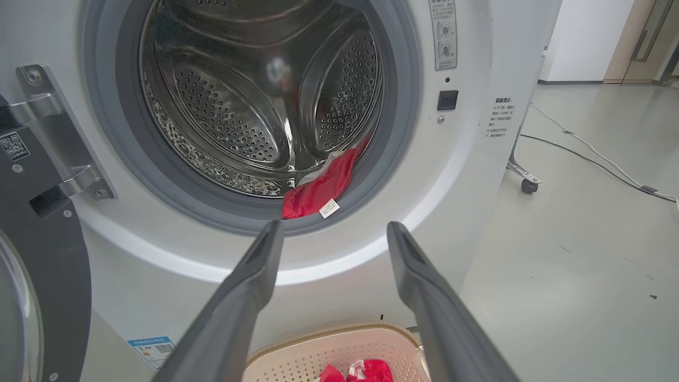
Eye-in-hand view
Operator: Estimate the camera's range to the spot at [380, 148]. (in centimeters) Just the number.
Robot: 28.3
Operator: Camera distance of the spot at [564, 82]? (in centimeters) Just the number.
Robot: 246.9
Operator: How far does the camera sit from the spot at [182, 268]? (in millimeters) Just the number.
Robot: 314
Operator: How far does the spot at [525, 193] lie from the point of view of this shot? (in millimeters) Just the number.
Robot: 962
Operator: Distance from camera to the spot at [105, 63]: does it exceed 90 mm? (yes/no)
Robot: Yes
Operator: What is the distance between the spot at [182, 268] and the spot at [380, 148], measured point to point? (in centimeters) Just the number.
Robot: 27.6
